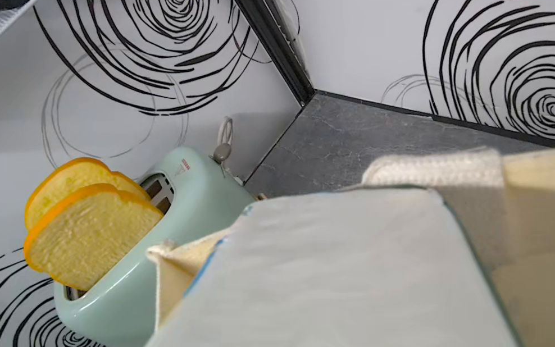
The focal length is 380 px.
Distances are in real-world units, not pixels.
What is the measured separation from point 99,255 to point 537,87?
1.640 feet

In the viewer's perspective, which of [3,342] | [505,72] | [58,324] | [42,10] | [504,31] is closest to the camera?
[504,31]

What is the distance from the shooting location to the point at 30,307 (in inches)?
22.72

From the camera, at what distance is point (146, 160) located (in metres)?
0.615

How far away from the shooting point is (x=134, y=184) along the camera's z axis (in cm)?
45.0

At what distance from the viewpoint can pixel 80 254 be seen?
1.288 feet

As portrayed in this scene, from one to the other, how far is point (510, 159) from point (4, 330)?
0.679 metres

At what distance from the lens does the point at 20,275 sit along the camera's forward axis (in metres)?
0.559

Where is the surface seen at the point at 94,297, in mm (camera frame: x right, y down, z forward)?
(-183, 119, 401)

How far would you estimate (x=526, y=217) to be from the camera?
0.321 ft

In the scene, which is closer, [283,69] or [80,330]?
[80,330]

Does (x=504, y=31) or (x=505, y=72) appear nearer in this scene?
(x=504, y=31)

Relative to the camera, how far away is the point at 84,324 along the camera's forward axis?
411 mm

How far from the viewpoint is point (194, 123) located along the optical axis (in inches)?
25.36

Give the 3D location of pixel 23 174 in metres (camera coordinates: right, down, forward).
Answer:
(-0.326, 0.003, 0.533)

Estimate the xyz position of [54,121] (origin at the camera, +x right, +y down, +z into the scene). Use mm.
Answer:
(-288, -62, 536)

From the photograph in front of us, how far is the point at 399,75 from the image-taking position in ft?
1.800

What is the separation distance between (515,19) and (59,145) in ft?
1.882

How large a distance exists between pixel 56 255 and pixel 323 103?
45.1cm

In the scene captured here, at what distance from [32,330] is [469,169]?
0.673 m

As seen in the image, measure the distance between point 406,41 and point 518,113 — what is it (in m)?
0.167

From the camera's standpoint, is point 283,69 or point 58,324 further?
point 283,69

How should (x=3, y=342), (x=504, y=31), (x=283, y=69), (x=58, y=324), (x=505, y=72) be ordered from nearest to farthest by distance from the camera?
(x=504, y=31) < (x=505, y=72) < (x=3, y=342) < (x=58, y=324) < (x=283, y=69)
